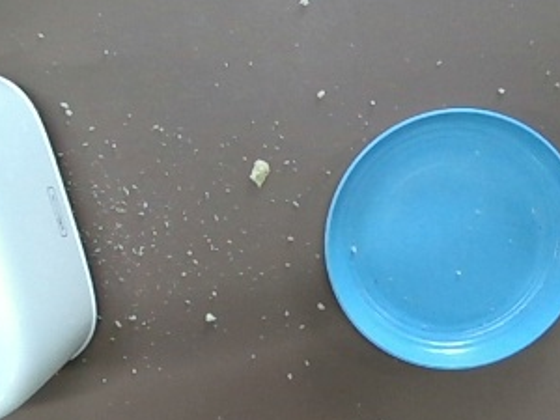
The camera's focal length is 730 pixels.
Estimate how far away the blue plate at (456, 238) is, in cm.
54.1
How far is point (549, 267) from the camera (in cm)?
55.6
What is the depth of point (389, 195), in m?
0.552
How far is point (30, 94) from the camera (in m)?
0.550
